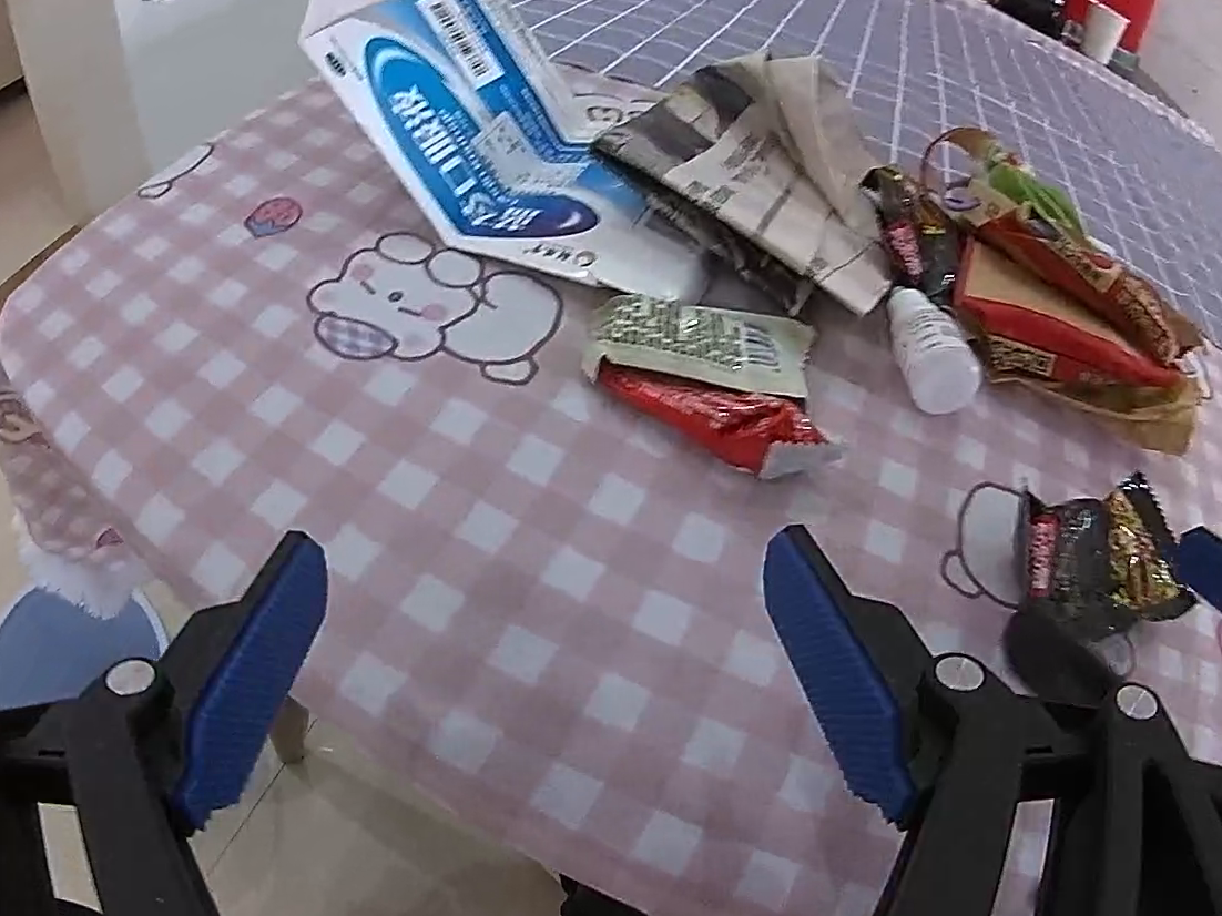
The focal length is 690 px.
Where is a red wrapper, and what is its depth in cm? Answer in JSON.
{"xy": [765, 437], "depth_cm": 17.0}
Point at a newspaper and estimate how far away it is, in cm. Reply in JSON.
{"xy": [760, 142], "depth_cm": 27.3}
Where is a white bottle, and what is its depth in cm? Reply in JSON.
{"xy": [932, 352], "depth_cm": 18.8}
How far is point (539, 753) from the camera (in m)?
0.13
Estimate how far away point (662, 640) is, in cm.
14.8
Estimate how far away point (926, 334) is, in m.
0.19
